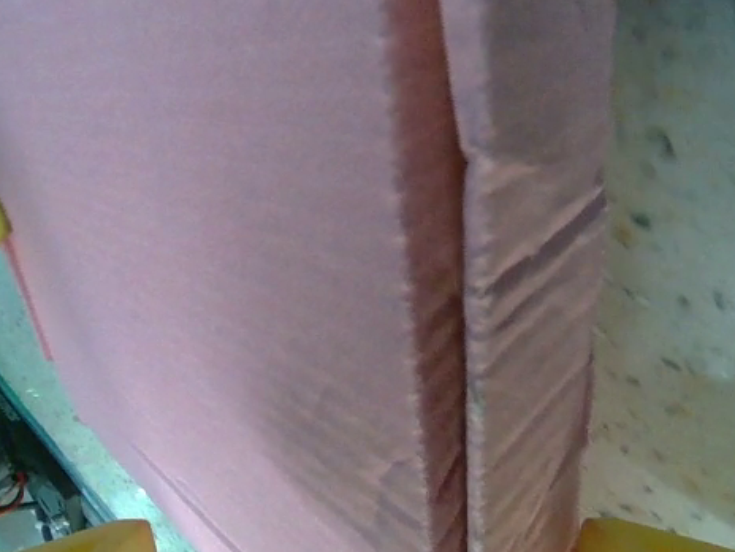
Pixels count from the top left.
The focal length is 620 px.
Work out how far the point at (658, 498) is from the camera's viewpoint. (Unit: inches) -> 4in
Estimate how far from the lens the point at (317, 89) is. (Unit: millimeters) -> 62mm
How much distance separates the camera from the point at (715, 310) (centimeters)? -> 8cm
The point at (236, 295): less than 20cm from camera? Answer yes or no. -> Yes
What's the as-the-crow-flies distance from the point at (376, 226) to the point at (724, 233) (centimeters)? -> 5cm
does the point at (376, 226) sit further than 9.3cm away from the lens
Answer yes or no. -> No
